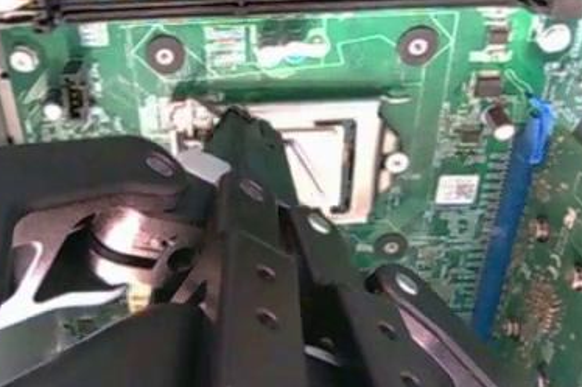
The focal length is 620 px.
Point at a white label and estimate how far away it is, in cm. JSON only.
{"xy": [455, 188], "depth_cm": 21.1}
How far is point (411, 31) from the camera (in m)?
0.182
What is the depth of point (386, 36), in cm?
18.4
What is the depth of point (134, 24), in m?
0.185
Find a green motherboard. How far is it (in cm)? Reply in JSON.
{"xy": [396, 13], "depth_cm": 18.0}
